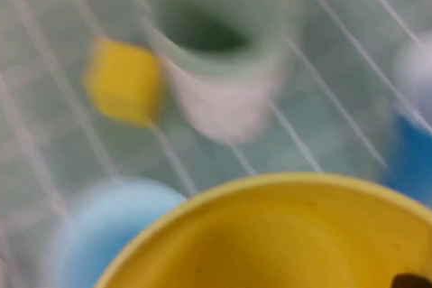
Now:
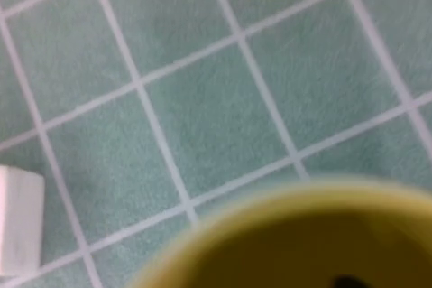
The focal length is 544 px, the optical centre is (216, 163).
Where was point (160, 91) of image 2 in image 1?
[69, 208]
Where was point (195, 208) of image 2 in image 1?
[89, 272]
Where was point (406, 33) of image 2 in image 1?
[202, 175]
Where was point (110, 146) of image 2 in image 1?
[38, 241]
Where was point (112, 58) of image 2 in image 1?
[40, 191]
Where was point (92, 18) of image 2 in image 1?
[28, 169]
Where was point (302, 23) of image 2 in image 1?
[149, 170]
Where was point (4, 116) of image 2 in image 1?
out of view
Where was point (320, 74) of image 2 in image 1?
hidden
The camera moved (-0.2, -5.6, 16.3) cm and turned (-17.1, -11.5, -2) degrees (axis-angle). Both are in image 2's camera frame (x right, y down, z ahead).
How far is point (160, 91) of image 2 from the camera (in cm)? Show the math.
Match in image 1: (69, 208)
Lens distortion: small
Without the rotation = (69, 208) rotated by (17.1, 11.5, 2) degrees = (182, 41)
Shift in y = 41 - 91 = -50 px
Pixels from centre = 41 - 163 = -122 px
Depth = (focal length * move down - pixels from centre * move ahead) / shift = (544 * (-5.6) - (-122) * 16.3) / (-50) = (-3046.4 - (-1988.6)) / (-50) = -1057.8 / (-50) = 21.2 cm
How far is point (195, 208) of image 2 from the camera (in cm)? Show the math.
Match in image 1: (89, 272)
Lens distortion: small
Without the rotation = (89, 272) rotated by (17.1, 11.5, 2) degrees = (201, 104)
Shift in y = 104 - 208 = -104 px
Pixels from centre = 104 - 163 = -59 px
Depth = (focal length * move down - pixels from centre * move ahead) / shift = (544 * (-5.6) - (-59) * 16.3) / (-104) = (-3046.4 - (-961.7)) / (-104) = -2084.7 / (-104) = 20.0 cm
